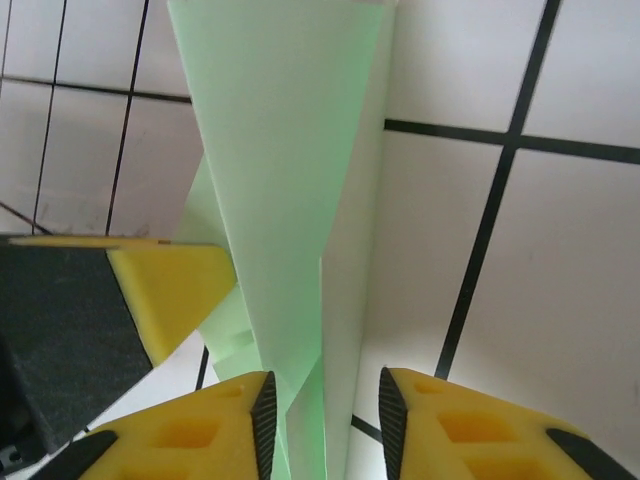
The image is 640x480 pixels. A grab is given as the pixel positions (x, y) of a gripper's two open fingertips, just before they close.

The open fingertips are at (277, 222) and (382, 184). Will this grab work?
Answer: No

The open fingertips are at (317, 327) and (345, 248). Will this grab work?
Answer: No

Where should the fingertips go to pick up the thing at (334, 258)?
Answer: [[295, 282], [370, 294]]

